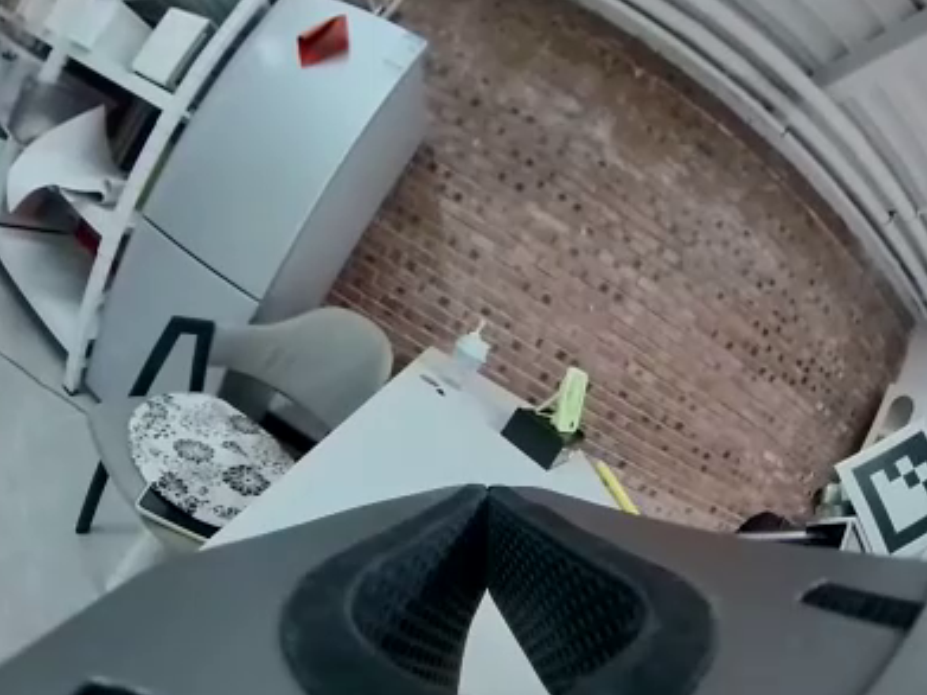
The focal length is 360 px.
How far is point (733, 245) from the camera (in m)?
1.558
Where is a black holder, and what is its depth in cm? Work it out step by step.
Position in the image: (532, 430)
Opposite edges: (515, 415), (563, 450)
Apparent span = √((563 - 515)² + (450 - 415)²) = 59 px
Physical span ≈ 13.4 cm
Depth = focal length × physical span / apparent span = 360 × 13.4 / 59 = 81.8 cm
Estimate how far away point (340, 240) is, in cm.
119.8
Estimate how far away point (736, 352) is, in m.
1.588
